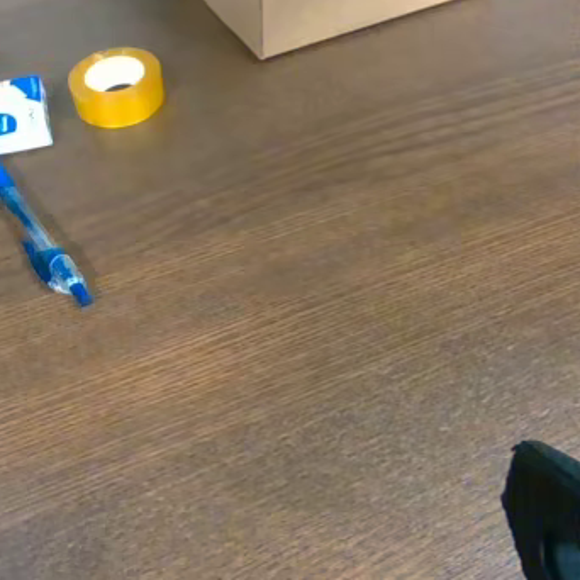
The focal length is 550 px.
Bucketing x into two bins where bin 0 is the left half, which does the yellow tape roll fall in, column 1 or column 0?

column 0

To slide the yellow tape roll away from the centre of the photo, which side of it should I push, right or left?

right

